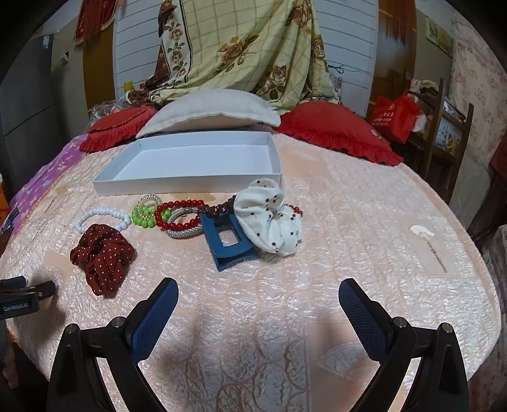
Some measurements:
Measured along its longest side, the white scrunchie @ (263, 215) is about 0.082 m.
As the crow flies, the white tray @ (214, 160) to the dark red scrunchie @ (101, 252) is 0.270 m.
